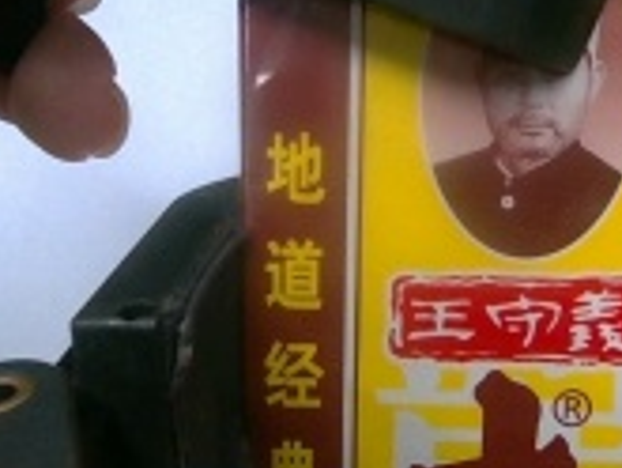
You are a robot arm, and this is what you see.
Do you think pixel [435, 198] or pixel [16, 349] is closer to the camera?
pixel [435, 198]

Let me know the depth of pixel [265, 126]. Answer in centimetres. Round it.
8

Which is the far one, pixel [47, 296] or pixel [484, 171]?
pixel [47, 296]

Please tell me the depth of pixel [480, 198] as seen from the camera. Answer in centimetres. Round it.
8

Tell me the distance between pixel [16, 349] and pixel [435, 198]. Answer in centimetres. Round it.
27

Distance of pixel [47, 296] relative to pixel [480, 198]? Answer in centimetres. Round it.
29

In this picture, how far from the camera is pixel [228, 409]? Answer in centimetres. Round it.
8

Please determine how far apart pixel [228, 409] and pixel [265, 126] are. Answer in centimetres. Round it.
3

